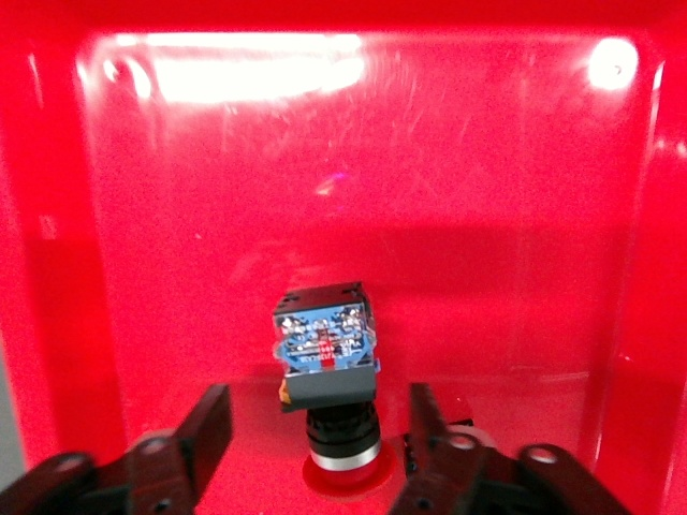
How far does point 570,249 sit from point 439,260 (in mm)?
53

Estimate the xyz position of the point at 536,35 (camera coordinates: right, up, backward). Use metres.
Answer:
(0.068, 0.082, -0.149)

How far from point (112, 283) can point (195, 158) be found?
0.065m

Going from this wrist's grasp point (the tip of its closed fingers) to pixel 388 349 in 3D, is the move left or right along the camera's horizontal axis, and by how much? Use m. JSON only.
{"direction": "right", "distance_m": 0.028}

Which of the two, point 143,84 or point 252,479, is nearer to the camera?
point 143,84

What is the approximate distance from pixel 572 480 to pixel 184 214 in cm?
15.4

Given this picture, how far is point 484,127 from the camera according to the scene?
0.514ft

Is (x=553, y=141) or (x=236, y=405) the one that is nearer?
(x=553, y=141)

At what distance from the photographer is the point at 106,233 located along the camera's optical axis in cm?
16.9

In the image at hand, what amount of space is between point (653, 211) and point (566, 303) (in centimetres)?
4.7

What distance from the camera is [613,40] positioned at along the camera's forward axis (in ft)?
0.489

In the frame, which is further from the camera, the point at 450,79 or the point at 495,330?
the point at 495,330

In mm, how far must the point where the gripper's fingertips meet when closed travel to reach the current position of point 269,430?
38

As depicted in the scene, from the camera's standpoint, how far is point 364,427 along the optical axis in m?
0.143

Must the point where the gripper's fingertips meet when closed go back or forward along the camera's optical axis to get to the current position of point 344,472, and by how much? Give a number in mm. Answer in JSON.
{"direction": "back", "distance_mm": 20}

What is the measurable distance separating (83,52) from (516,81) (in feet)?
0.529

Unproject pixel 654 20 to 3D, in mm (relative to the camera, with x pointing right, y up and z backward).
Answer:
(108, 85, -145)

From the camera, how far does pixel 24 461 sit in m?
0.198

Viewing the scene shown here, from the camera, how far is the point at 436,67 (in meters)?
0.152

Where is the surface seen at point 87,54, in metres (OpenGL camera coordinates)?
(-0.097, 0.078, -0.154)

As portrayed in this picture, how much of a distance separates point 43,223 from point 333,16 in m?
0.132

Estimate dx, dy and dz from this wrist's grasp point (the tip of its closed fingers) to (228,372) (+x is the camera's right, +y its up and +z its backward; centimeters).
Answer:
(-4.2, 1.3, -1.9)

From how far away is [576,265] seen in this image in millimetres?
168

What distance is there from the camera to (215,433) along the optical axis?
5.47 inches

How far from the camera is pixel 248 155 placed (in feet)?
0.528
